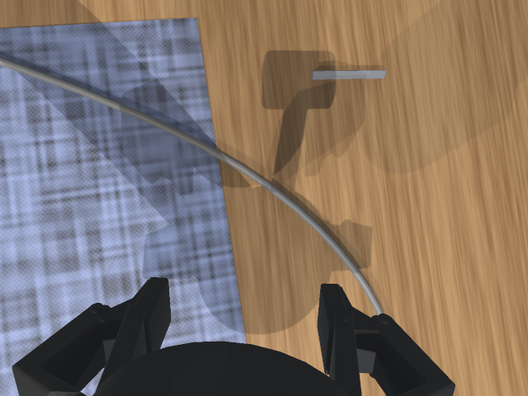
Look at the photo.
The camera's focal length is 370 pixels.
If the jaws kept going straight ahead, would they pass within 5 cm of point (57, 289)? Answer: Nope.
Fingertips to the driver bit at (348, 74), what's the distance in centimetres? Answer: The driver bit at (348, 74) is 17.7 cm away.
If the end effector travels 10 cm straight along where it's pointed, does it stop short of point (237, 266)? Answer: Nope.
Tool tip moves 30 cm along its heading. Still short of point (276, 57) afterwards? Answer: Nope.
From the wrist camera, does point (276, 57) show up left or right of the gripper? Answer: Right, that's it.
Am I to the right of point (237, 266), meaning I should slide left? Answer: Yep.
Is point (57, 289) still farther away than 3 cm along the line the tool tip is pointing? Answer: Yep.
